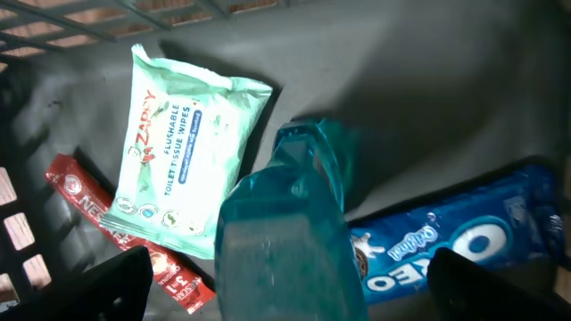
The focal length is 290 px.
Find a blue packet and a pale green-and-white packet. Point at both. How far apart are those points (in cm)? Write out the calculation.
Blue packet: pixel (496, 222), depth ≈ 17.0 cm
Pale green-and-white packet: pixel (197, 107), depth ≈ 16.8 cm
Offset across the image ≈ 18.8 cm
Depth offset = 17.0 - 16.8 = 0.2 cm
Straight-line distance = sqrt(offset across the image^2 + depth offset^2) = sqrt(18.8^2 + 0.2^2) = 18.8 cm
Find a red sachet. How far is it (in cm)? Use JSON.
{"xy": [68, 177], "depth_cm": 20.8}
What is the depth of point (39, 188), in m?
0.218
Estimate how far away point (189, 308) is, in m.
0.231
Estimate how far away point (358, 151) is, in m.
0.188
